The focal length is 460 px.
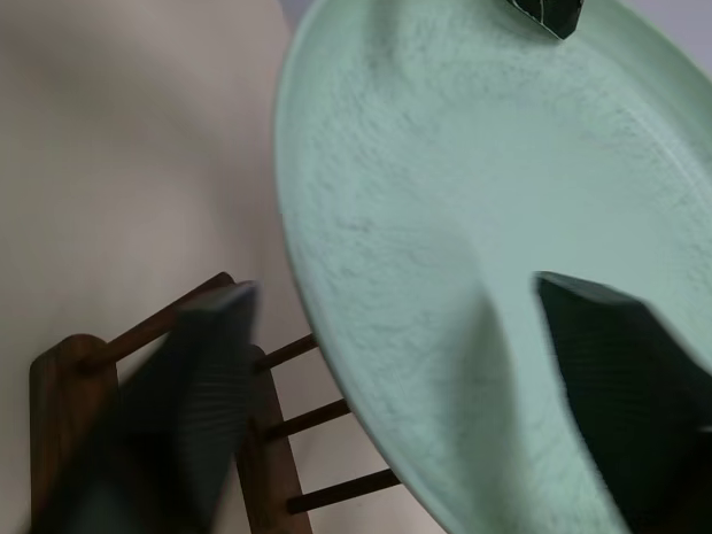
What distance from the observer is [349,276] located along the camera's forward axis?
10.7cm

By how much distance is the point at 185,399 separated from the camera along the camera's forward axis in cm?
6.3

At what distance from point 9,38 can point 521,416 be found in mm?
291

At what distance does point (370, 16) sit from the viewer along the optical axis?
0.136m

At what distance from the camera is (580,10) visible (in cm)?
18.3

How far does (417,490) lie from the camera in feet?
0.294

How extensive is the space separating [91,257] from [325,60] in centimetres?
15.6

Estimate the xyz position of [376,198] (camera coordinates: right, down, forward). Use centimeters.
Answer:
(0.5, -1.8, 12.1)

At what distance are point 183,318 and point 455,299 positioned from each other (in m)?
0.069

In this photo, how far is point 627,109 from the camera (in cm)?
18.7

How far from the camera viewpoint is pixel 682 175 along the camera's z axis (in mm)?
187

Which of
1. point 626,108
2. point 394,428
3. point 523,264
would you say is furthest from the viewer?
point 626,108

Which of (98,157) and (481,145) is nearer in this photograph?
(481,145)

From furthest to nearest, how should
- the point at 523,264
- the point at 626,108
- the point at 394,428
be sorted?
the point at 626,108, the point at 523,264, the point at 394,428

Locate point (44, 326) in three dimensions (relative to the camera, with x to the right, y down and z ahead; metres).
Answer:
(-0.125, 0.024, 0.178)

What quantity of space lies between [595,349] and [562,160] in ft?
0.336

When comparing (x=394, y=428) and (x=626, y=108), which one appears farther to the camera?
(x=626, y=108)

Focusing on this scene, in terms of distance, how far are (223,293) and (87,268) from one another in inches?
6.13

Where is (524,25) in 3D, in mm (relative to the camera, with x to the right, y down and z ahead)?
(64, -92, 173)

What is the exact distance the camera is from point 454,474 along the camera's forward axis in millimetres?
97

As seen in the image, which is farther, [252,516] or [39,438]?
[252,516]

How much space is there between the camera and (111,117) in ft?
0.856
